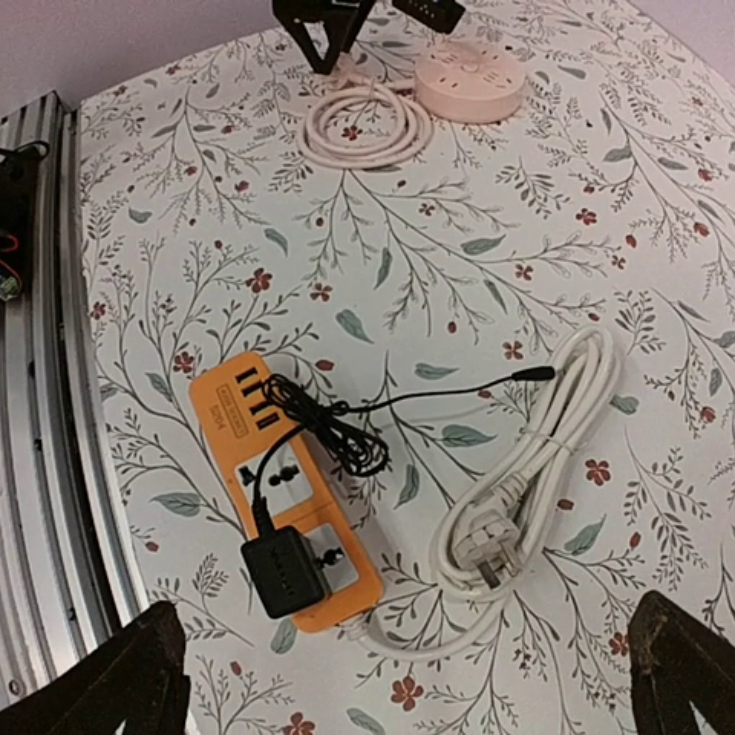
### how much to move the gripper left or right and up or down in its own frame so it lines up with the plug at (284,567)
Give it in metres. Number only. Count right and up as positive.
-0.048, -0.072

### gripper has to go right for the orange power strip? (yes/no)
no

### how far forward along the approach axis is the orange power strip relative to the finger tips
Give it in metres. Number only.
0.175

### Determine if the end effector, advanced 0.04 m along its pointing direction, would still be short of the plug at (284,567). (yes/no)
yes

